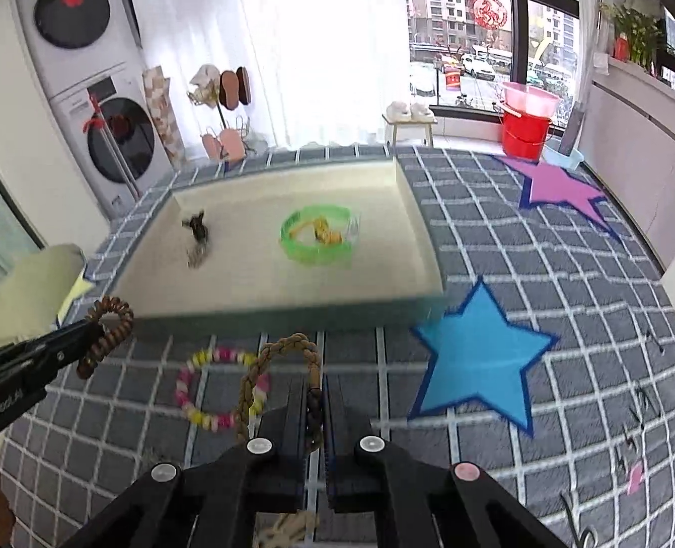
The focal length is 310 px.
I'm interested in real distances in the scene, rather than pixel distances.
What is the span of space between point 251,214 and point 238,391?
20.8cm

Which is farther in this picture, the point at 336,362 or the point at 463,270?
the point at 463,270

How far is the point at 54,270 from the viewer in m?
0.45

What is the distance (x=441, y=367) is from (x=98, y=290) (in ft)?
1.22

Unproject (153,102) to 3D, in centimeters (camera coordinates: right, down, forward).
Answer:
(-102.3, -104.1, 136.5)

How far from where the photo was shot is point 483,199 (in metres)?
0.33

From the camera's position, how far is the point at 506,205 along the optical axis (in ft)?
1.05

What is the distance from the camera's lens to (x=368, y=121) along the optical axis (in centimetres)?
171.4

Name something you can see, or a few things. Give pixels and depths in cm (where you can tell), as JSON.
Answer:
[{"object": "tan braided bracelet", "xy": [280, 362]}, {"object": "pale knotted cord", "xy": [282, 538]}, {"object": "purple star", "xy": [561, 186], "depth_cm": 35.3}, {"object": "blue star", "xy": [476, 357], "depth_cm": 19.9}, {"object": "pink-and-yellow bead bracelet", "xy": [219, 387]}]

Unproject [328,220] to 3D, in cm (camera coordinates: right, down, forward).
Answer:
(-0.8, -5.2, 30.0)

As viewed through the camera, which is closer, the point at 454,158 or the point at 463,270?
the point at 463,270

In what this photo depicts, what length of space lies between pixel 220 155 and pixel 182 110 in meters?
0.46

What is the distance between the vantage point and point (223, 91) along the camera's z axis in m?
1.40

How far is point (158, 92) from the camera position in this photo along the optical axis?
4.394 ft

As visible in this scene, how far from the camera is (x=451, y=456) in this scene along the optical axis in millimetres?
153

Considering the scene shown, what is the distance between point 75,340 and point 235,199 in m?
0.27

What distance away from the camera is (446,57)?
147.5 cm

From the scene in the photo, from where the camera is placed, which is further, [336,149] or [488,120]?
[488,120]
